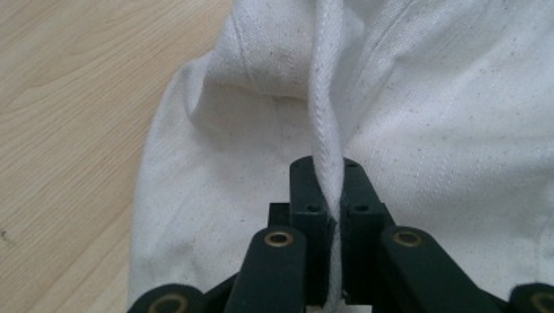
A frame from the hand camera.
**If I'm looking through this camera, how far away is pixel (x=177, y=66)? I need it in centimetres. Digits only.**
20.5

**the depth at pixel (x=88, y=51)? I need it in centimetres. Digits only.**
21.5

**Between pixel (x=14, y=173) and pixel (x=173, y=132), how far is it? I need it in centimetres. Digits only.**
9.0

**I need the actual distance from pixel (x=169, y=126) to pixel (x=177, y=66), not the on-screen one. I need it in centimetres. Digits only.**
4.1

